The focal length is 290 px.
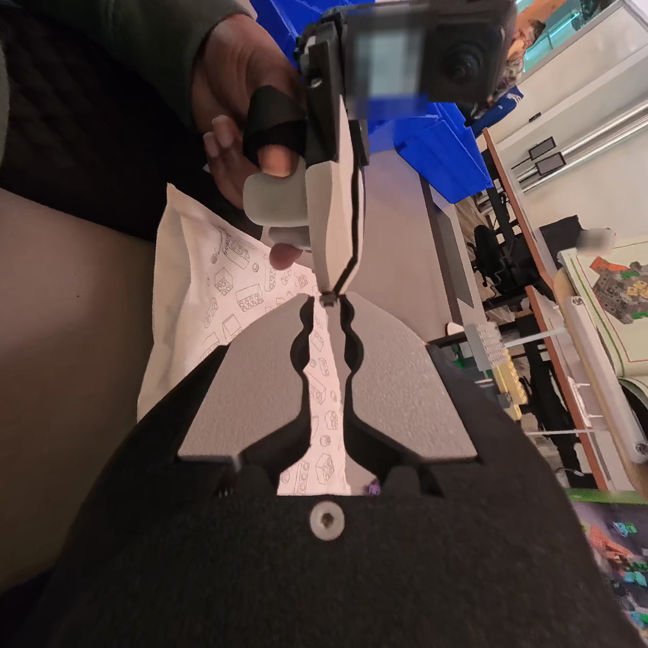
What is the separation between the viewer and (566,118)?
404.4 centimetres

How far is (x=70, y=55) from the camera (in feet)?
0.575

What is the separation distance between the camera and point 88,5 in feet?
0.553

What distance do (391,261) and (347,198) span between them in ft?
1.008

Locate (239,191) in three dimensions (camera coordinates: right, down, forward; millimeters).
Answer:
(-52, -83, 179)

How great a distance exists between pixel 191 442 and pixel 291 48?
433mm

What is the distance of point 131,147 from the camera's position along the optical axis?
185 mm

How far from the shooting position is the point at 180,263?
0.498 ft

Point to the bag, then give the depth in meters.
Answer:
[224,288], 0.191 meters

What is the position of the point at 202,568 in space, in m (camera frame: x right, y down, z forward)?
(-0.018, 0.037, 0.046)

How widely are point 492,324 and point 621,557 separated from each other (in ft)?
1.209

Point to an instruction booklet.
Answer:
(638, 299)

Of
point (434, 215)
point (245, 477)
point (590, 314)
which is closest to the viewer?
point (245, 477)

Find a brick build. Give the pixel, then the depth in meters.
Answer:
[495,348], 0.319 meters

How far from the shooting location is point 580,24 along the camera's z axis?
4034 millimetres

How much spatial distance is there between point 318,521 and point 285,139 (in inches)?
5.97

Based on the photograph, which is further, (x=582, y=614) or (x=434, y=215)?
(x=434, y=215)

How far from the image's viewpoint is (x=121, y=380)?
0.161 metres

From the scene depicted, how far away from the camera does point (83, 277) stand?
0.163m

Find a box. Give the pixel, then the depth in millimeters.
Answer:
(638, 569), 382 millimeters

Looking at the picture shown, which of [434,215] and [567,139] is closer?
[434,215]
